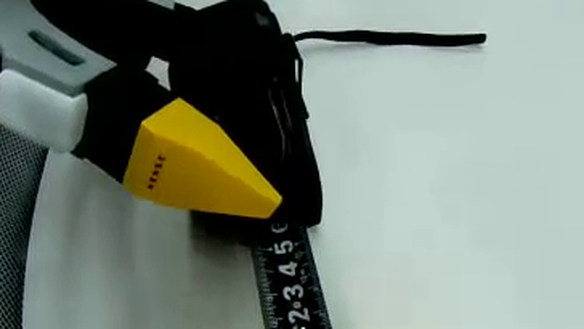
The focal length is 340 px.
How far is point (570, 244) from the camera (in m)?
0.13
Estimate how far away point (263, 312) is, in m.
0.12
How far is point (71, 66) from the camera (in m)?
0.08
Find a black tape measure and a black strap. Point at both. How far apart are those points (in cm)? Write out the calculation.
Black tape measure: pixel (299, 328), depth: about 11.5 cm
Black strap: pixel (352, 36), depth: about 21.5 cm
Difference in the image plane: about 15.6 cm
Depth difference = 21.5 - 11.5 = 10.0 cm
Straight-line distance = sqrt(difference in the image plane^2 + depth difference^2) = sqrt(15.6^2 + 10.0^2) = 18.5 cm
